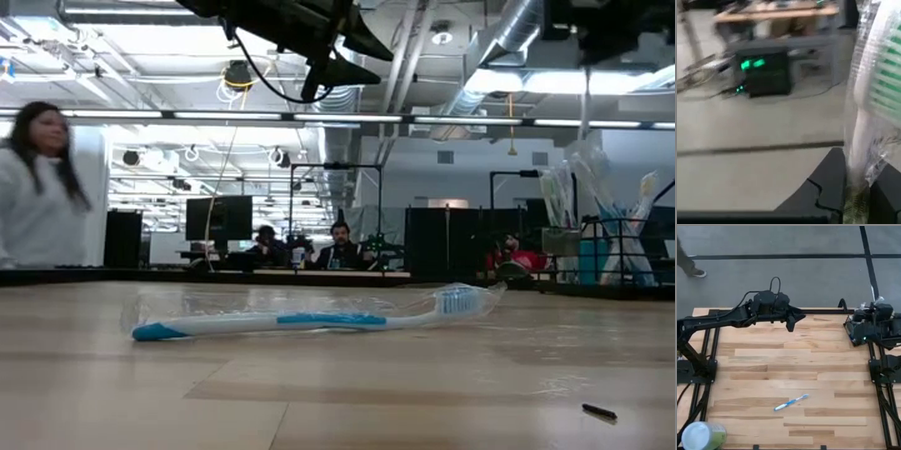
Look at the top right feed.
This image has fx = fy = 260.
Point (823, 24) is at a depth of 3.005 meters.
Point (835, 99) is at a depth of 2.662 meters.
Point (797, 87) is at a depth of 3.014 meters.
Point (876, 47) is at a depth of 0.069 meters.
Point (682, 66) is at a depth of 3.967 meters.
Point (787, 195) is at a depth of 1.633 meters.
